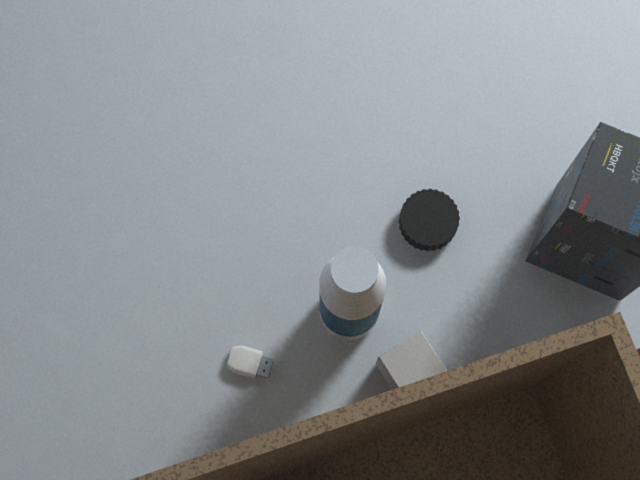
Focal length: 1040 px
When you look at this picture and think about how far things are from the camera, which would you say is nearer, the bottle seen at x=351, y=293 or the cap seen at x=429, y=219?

The bottle.

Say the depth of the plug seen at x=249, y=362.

761 mm.

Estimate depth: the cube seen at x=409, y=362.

733 mm.

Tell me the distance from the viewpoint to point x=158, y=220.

799 mm.

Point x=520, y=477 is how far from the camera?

744 mm.

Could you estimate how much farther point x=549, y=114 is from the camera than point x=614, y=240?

148 mm.

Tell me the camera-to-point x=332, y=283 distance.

670 mm.

